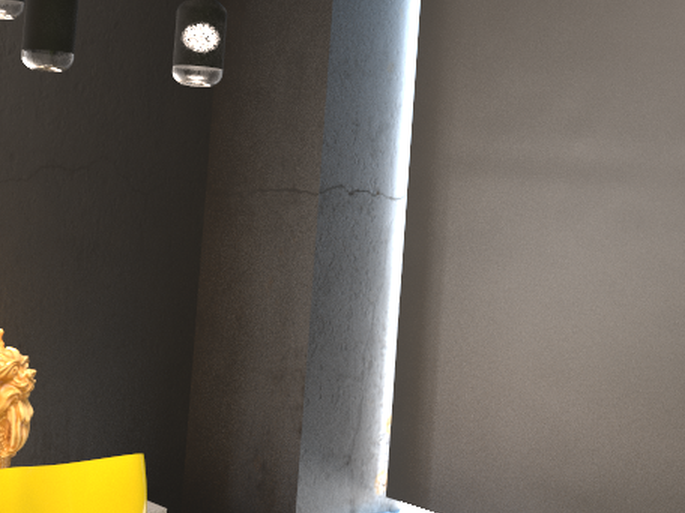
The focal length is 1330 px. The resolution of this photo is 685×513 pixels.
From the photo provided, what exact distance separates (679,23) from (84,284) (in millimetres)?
2354

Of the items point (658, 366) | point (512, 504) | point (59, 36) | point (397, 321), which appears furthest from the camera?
point (397, 321)

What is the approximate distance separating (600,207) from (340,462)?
1.40 metres

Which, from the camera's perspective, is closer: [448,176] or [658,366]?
[658,366]

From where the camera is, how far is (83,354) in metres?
5.09

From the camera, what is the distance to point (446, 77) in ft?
16.6

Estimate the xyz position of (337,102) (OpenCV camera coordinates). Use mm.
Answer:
(-19, -574, 4951)

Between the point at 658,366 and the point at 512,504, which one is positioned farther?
the point at 512,504

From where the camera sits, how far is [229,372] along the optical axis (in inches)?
208

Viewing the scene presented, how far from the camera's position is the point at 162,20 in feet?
17.0

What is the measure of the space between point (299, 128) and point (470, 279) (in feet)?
2.77

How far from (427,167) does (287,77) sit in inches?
25.0

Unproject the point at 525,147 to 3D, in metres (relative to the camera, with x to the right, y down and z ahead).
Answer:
(0.64, -0.39, 4.79)

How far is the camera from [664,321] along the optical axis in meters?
4.38

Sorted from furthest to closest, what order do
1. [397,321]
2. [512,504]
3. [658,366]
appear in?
[397,321], [512,504], [658,366]

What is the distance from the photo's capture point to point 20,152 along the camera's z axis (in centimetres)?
481

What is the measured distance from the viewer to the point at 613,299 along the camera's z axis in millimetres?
4521

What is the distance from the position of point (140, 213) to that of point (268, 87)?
2.33 feet

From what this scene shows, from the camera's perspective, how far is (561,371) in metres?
4.67

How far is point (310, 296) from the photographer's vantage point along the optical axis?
4.95m

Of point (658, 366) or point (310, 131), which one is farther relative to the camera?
point (310, 131)

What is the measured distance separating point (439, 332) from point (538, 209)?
641 mm

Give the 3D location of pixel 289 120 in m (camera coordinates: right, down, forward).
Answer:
(-0.20, -0.52, 5.06)
